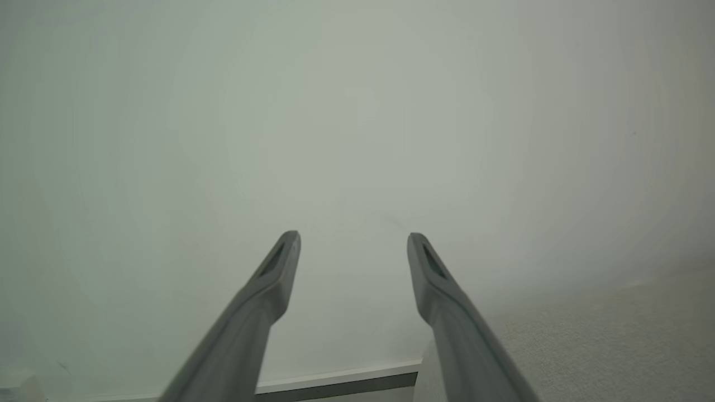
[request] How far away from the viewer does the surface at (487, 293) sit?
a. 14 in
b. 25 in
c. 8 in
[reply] b
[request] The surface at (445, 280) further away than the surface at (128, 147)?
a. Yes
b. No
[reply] b
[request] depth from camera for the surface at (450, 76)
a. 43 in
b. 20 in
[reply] b
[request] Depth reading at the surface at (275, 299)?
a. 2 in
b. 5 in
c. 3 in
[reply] c
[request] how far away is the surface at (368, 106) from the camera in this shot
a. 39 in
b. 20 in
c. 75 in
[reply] b
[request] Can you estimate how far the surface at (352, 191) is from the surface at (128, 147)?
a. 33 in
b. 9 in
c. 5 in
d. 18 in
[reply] d
